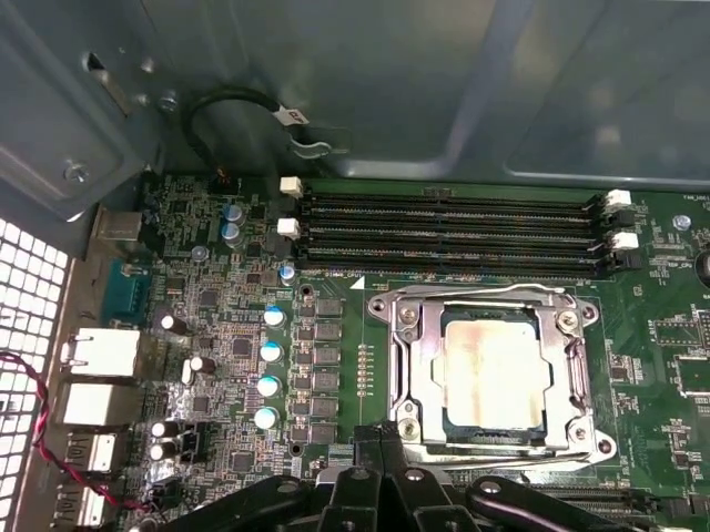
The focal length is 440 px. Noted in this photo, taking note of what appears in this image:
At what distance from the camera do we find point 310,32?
0.443 ft

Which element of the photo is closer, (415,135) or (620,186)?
(415,135)

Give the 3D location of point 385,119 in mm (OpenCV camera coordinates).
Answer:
(13, -60, 175)

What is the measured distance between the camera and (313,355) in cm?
18.7

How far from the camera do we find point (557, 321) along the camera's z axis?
7.41 inches

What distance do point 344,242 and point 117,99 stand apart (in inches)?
4.07

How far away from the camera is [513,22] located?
0.128m

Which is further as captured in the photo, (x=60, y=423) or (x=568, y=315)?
(x=568, y=315)

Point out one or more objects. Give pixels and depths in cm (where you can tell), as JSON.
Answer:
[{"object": "thin wire lever", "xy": [487, 290]}, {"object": "cpu cover", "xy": [416, 355], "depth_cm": 18.3}]

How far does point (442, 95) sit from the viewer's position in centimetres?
16.0

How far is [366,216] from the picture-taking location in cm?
20.4

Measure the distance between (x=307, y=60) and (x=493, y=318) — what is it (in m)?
0.127

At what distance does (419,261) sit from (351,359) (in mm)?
54

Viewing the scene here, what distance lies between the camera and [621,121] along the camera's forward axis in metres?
0.169

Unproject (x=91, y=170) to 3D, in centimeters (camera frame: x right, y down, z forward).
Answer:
(-8.4, -3.2, 14.1)

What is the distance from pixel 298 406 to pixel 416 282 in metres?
0.074

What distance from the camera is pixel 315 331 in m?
0.185

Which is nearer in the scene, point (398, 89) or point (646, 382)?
point (398, 89)
